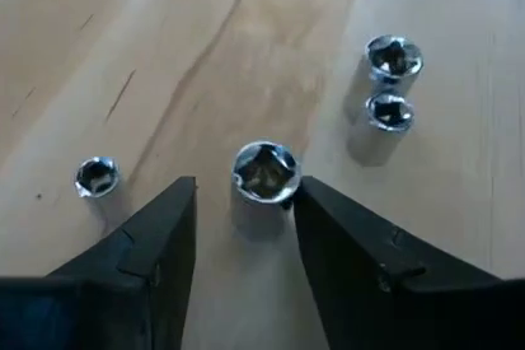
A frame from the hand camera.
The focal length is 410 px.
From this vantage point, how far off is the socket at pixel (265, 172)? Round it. ~10 cm.
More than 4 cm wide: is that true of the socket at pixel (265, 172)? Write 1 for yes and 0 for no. 0
